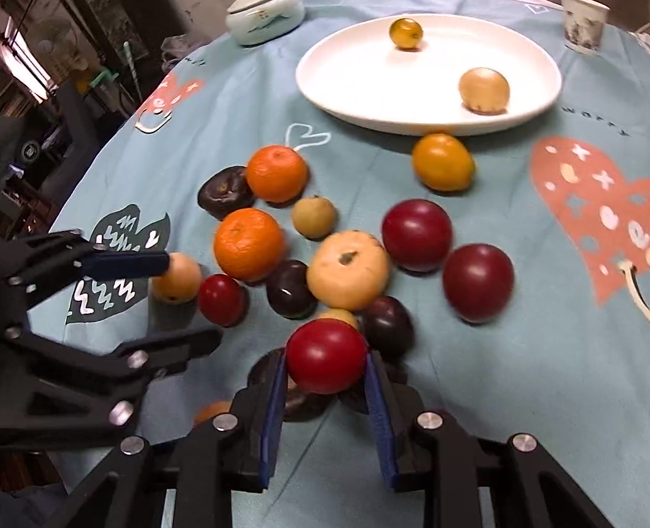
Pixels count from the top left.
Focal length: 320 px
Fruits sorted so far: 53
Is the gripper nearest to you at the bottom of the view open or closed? Its jaws are partly open, with a gap between the two fingertips.
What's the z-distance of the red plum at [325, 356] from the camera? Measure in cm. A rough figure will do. Looks like 11 centimeters.
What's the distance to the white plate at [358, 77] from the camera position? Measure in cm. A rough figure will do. Around 29 centimeters.
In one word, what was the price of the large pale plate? Unknown
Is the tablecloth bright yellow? No, the tablecloth is a pale blue-green.
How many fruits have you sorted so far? I have sorted 53 fruits so far.
